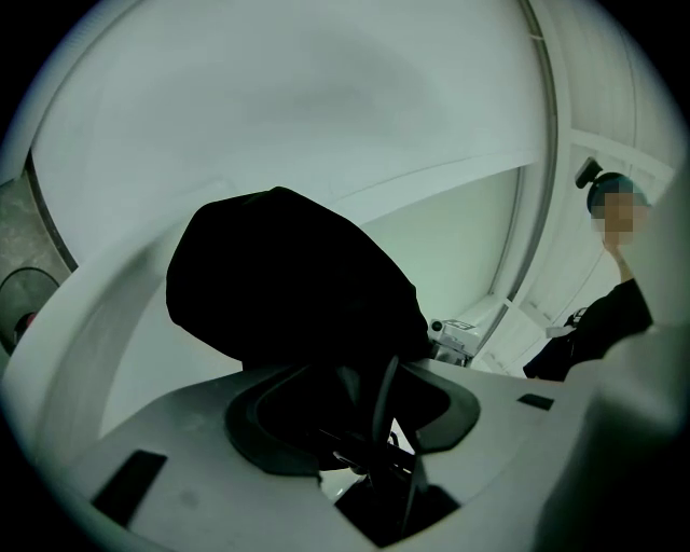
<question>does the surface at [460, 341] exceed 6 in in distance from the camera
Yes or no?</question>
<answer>Yes.</answer>
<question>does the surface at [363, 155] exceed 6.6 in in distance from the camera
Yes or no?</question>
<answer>Yes.</answer>
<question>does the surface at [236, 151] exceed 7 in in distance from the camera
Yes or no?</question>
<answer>Yes.</answer>
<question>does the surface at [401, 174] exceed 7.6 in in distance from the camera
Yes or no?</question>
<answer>Yes.</answer>
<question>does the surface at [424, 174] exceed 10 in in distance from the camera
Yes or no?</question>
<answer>Yes.</answer>
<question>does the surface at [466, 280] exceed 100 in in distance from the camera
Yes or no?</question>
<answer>No.</answer>
